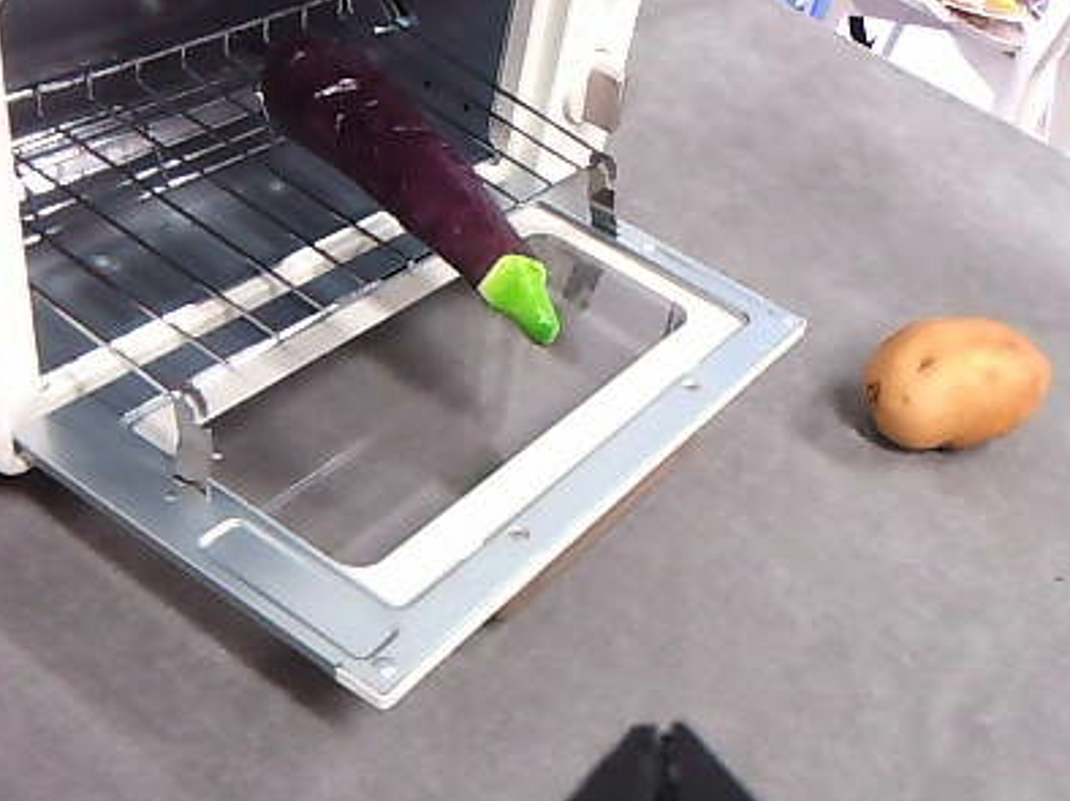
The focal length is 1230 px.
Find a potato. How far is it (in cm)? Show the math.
Position in the image: (954, 381)
Endpoints: (864, 382), (1049, 382)
Size in the image = 1049 − 864 = 185 px
Physical size ≈ 8.9 cm
Distance = focal length × physical size / size in the image = 1230 × 8.9 / 185 = 59.2 cm
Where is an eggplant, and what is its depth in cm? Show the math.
Position in the image: (332, 101)
Endpoints: (395, 215), (452, 146)
Size in the image = √((452 − 395)² + (215 − 146)²) = 89 px
Physical size ≈ 3.3 cm
Distance = focal length × physical size / size in the image = 1230 × 3.3 / 89 = 45.6 cm
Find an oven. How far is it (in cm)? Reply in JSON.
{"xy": [50, 218], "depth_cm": 51.8}
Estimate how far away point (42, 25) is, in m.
0.547
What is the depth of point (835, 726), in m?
0.467
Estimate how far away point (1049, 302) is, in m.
0.730
